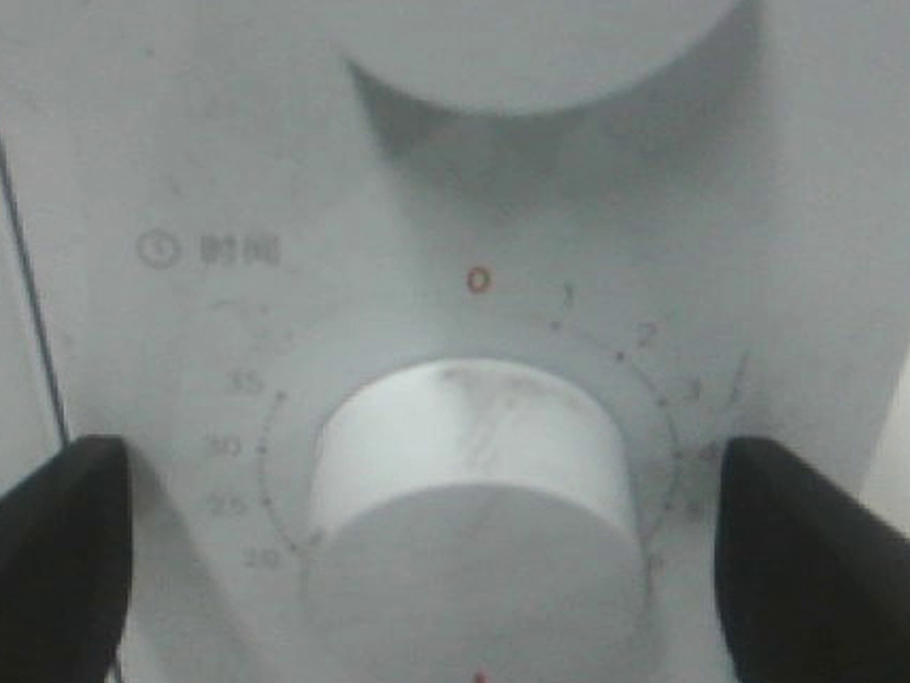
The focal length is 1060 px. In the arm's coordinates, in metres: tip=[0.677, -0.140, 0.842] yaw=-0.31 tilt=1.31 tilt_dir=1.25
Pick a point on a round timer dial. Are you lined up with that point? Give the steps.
Round timer dial: pixel (470, 494)
Where the gripper would land if it went straight down: (429, 504)
Error right in the picture ~ 0.003 m
Error up in the picture ~ -0.010 m
Picture right, in the arm's axes = (cos(yaw), sin(yaw)) = (cos(-0.31), sin(-0.31)) = (0.952, -0.305)
Picture up, in the arm's axes = (-sin(yaw), cos(yaw)) = (0.305, 0.952)
Move = error right * picture right + error up * picture up = 0.003 * (0.952, -0.305) + (-0.010) * (0.305, 0.952) = (0.000, -0.010) m
New position = tip + move = (0.677, -0.140) + (0.000, -0.010) = (0.677, -0.150) m
Length of the move = sqrt(0.000**2 + (-0.010)**2) = 0.010 m
Lined up (within 0.02 m)? 0.010 < 0.02, so yes
